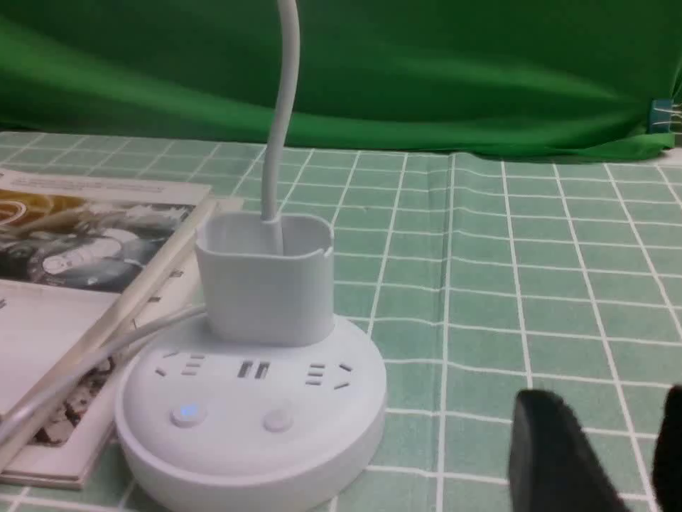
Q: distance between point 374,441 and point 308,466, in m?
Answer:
The distance is about 0.044 metres.
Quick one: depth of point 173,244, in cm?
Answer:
Looks like 43.6 centimetres.
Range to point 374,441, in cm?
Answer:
It's roughly 31.3 centimetres from the lens.
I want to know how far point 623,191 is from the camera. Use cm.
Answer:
That's 56.4 centimetres.
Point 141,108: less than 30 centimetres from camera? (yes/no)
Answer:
no
